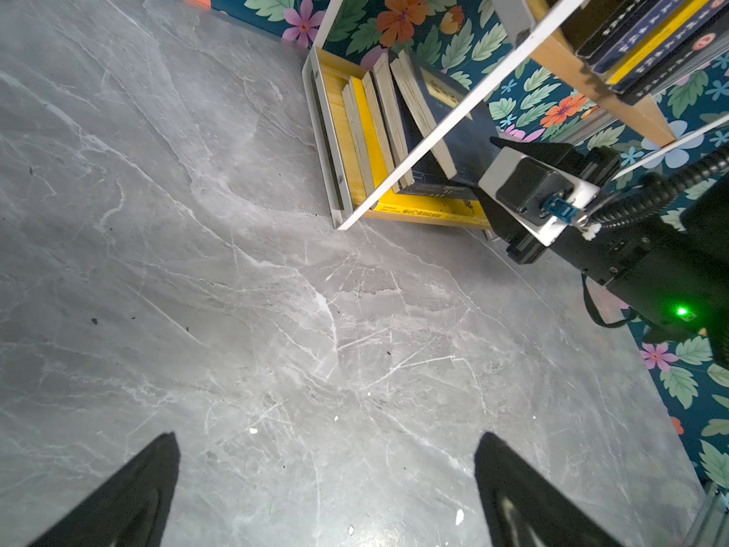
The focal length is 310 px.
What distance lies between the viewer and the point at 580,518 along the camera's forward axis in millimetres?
66

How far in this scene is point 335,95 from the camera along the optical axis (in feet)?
1.106

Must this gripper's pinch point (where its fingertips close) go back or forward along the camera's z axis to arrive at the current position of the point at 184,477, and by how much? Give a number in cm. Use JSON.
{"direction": "forward", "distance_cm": 8.6}

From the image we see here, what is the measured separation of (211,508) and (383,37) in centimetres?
54.8

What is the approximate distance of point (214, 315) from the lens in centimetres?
22.1

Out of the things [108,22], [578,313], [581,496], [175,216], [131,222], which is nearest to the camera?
[131,222]

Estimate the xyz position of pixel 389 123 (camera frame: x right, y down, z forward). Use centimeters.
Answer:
(2.3, -14.0, 31.3)

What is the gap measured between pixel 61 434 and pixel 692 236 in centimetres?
42.8

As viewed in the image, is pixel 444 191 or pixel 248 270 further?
pixel 444 191

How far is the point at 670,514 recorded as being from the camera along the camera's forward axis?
52.5 cm

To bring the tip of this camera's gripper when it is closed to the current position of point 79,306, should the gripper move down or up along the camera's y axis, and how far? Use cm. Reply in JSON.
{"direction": "up", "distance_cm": 3.2}

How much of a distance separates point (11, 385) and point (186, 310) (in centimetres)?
9.6

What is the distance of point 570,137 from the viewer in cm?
82.5

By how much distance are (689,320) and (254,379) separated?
0.319 meters

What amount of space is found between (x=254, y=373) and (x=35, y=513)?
0.426 ft

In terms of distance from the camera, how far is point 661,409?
25.45 inches

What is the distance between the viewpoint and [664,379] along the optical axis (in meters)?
0.715

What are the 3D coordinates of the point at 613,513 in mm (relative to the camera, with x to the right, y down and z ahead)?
(322, 294, 438)

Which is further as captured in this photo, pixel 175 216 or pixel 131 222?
pixel 175 216

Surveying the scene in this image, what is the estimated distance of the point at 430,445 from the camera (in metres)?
0.301

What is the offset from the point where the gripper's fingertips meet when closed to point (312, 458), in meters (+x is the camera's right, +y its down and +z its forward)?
(-0.029, 0.081, 0.137)

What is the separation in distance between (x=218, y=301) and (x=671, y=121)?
0.946 meters

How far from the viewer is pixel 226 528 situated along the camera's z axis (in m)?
0.183

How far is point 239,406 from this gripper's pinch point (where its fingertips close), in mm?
147

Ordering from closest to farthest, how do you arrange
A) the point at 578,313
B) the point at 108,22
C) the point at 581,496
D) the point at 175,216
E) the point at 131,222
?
1. the point at 131,222
2. the point at 175,216
3. the point at 108,22
4. the point at 581,496
5. the point at 578,313

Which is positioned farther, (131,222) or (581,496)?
(581,496)

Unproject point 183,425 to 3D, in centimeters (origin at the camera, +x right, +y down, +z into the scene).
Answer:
(-11.9, 9.4, 18.7)
